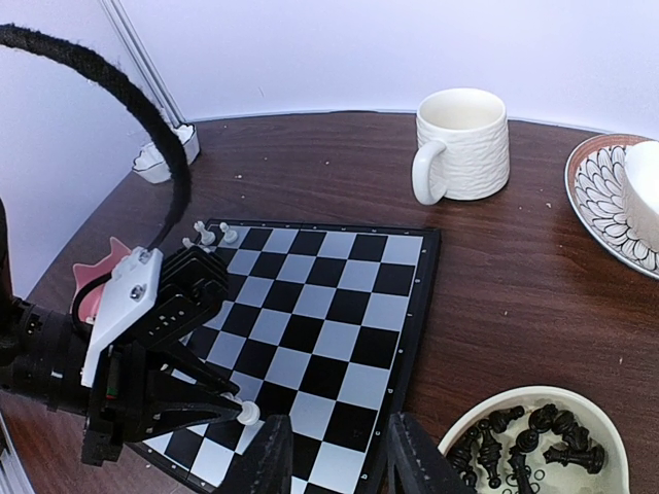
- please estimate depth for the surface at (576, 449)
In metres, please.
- ~0.160 metres
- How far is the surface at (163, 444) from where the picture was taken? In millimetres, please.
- ~240 millimetres
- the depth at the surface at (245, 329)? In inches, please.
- ~11.8 inches
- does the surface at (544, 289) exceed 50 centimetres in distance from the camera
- no
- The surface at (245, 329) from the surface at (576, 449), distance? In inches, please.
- ~10.9 inches
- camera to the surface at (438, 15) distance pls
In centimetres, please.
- ~38.4 centimetres
